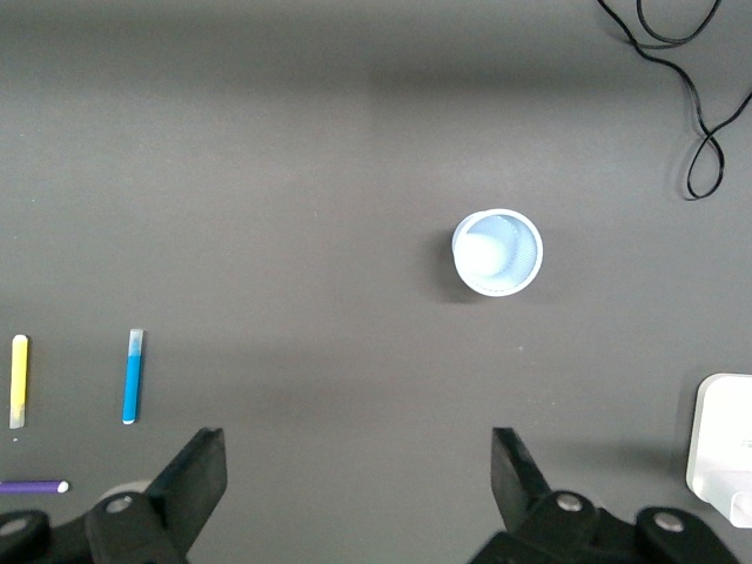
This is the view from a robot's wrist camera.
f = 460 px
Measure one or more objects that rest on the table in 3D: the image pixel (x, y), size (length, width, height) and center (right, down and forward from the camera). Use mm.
- white cup: [496, 252]; [89, 88, 91]; [131, -36, 519] mm

